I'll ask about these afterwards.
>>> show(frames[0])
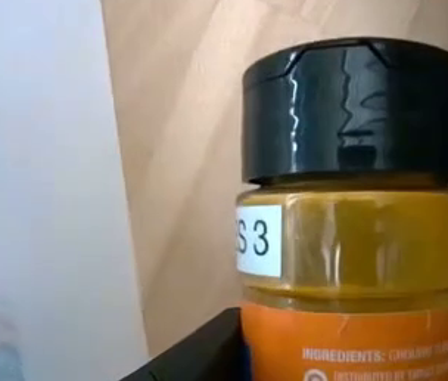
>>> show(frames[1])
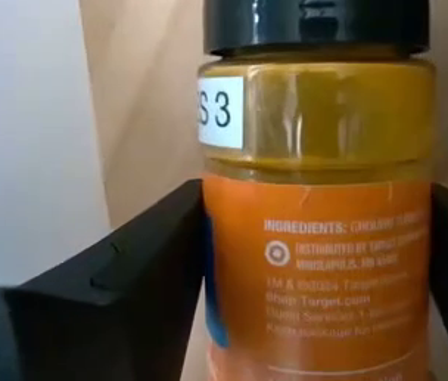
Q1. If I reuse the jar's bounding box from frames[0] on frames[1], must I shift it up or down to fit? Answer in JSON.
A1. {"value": "up"}

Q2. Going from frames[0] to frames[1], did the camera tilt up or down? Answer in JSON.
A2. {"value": "down"}

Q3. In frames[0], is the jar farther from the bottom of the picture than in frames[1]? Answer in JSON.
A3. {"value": "no"}

